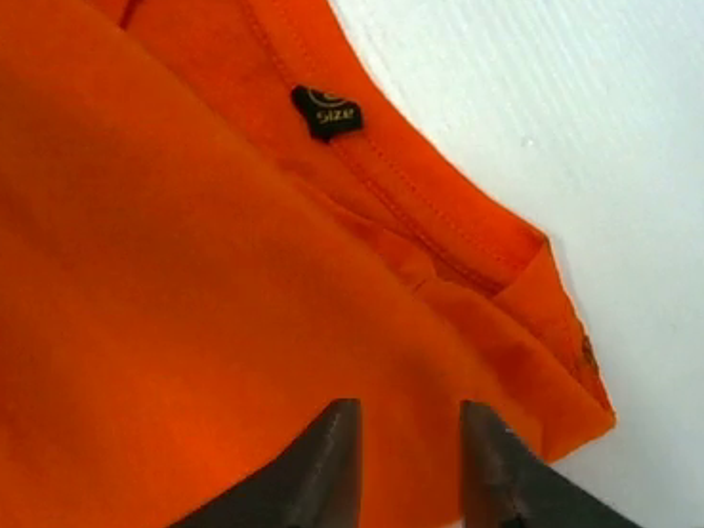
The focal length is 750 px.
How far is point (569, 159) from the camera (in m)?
0.227
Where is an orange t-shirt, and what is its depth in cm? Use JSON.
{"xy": [98, 275], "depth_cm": 18.7}
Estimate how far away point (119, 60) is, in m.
0.164
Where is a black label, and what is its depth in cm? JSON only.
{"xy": [331, 115], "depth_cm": 21.6}
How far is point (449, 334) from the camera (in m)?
0.196
